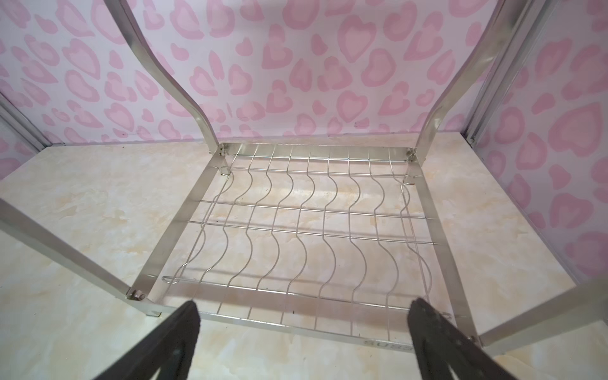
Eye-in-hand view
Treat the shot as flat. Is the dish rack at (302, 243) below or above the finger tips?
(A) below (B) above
(B)
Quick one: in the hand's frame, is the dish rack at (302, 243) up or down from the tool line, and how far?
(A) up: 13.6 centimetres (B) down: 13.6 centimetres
(B)
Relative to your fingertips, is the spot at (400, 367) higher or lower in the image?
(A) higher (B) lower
(B)
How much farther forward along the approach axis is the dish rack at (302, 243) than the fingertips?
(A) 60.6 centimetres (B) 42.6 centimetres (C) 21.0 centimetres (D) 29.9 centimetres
(C)
